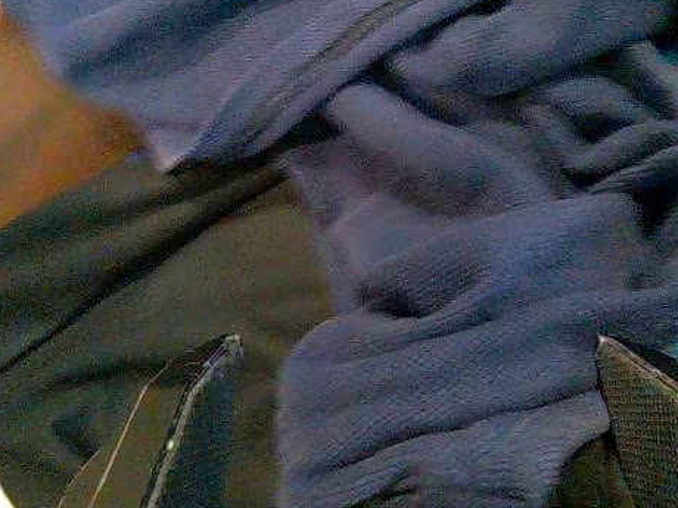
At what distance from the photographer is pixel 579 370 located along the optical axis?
10.4 cm

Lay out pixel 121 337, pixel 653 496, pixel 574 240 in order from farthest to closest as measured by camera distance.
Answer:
1. pixel 121 337
2. pixel 574 240
3. pixel 653 496

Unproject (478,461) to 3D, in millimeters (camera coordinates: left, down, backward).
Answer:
(-24, 36, -100)

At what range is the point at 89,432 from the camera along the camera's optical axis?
0.206 meters

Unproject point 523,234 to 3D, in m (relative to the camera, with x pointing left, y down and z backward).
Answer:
(-0.036, -0.004, -0.115)

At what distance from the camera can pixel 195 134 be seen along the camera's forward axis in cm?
19.2

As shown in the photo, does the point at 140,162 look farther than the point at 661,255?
Yes

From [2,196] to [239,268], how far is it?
126mm

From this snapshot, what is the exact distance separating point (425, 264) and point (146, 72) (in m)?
0.122

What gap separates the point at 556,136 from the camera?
140 mm

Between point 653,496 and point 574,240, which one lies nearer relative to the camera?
point 653,496

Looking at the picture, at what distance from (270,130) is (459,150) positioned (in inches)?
2.43

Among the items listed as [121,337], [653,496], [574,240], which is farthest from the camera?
[121,337]

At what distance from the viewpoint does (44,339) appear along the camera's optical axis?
0.225m

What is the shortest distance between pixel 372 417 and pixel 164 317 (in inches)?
4.61

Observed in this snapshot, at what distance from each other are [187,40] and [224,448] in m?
0.133

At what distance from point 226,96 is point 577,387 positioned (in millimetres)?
127

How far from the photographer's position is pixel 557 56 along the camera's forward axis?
0.134 meters

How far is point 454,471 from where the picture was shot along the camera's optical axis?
0.101 m

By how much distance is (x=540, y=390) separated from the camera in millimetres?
104

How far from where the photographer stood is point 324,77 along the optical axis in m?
0.159

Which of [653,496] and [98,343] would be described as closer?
[653,496]

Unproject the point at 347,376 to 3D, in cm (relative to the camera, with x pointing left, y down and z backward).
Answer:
(-0.2, 2.5, -12.0)
